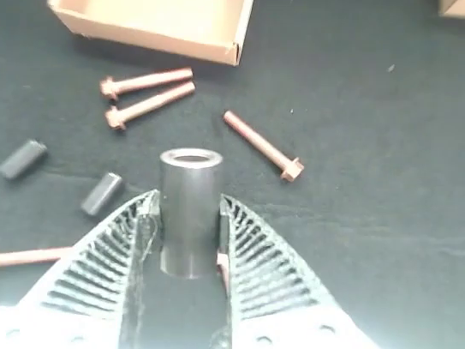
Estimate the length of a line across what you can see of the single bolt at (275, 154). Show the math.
True size ~ 7.0 cm
Edges: (236, 115), (297, 176)
Size in pixels = sqrt((297 - 236)**2 + (176 - 115)**2) = 86 px
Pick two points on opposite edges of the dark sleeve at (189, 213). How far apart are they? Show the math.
True size ~ 1.9 cm
Edges: (161, 213), (219, 214)
Size in pixels = sqrt((219 - 161)**2 + (214 - 213)**2) = 58 px
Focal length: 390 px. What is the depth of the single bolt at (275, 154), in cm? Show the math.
Distance from the camera = focal length * true size / size in pixels = 390 * 7.0 / 86 = 31.7 cm
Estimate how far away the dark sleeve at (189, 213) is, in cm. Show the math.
Distance from the camera = focal length * true size / size in pixels = 390 * 1.9 / 58 = 12.8 cm
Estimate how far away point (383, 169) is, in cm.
30.0
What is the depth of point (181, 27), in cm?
32.9
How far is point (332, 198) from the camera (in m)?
0.299
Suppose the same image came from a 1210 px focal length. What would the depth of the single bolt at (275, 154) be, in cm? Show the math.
Distance from the camera = focal length * true size / size in pixels = 1210 * 7.0 / 86 = 98.5 cm
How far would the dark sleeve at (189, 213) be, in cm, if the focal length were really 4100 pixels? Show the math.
Distance from the camera = focal length * true size / size in pixels = 4100 * 1.9 / 58 = 134.3 cm
